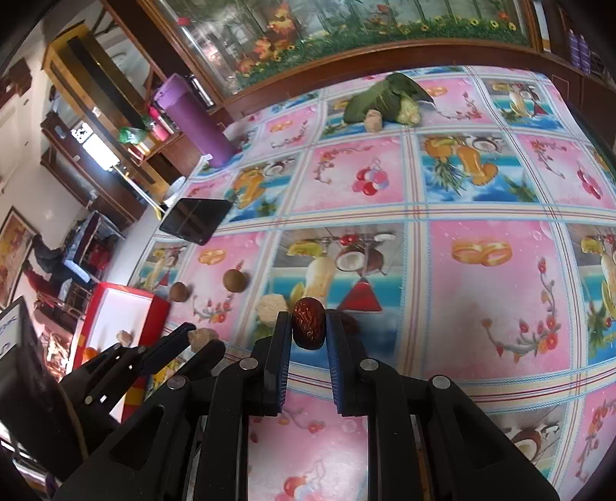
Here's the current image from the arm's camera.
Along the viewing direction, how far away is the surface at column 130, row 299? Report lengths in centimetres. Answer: 31.0 cm
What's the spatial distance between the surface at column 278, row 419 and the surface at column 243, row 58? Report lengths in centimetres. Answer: 148.3 cm
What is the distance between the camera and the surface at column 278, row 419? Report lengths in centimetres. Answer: 14.5 cm
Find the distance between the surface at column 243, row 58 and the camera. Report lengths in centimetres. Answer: 95.9 cm
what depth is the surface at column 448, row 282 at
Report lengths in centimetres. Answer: 15.2 cm
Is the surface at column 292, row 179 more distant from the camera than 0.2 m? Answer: yes
